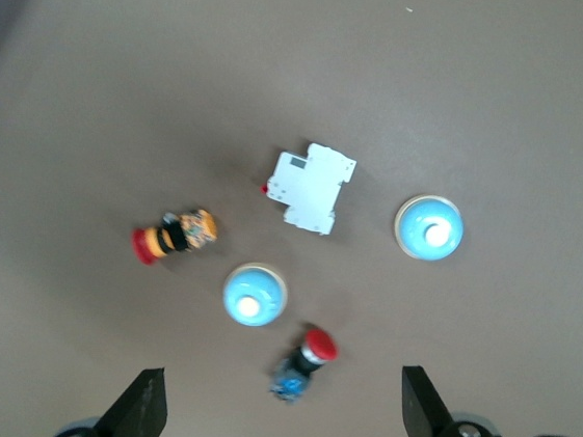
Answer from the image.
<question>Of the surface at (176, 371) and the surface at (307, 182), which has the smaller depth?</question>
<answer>The surface at (307, 182).</answer>
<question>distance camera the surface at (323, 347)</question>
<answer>Roughly 402 millimeters.</answer>
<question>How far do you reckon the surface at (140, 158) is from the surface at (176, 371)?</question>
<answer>Roughly 240 millimeters.</answer>
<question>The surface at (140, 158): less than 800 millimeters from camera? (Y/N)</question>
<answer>Y.</answer>
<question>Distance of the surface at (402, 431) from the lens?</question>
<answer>Roughly 445 millimeters.</answer>
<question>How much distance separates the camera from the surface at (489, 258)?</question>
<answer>Roughly 397 millimeters.</answer>
